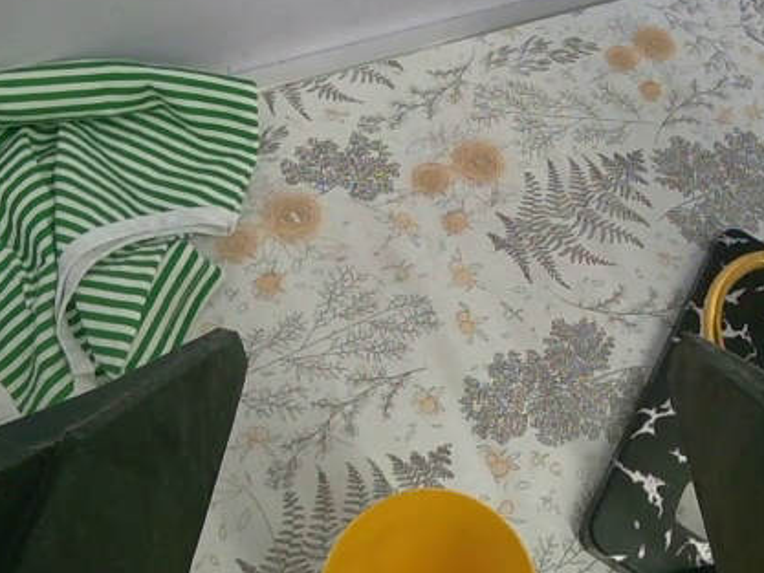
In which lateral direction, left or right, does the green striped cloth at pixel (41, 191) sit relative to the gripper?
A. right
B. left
B
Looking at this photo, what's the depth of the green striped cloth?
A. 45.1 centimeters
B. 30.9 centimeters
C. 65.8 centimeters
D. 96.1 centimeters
A
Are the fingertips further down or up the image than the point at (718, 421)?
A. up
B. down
A
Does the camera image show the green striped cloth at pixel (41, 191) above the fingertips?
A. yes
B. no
A
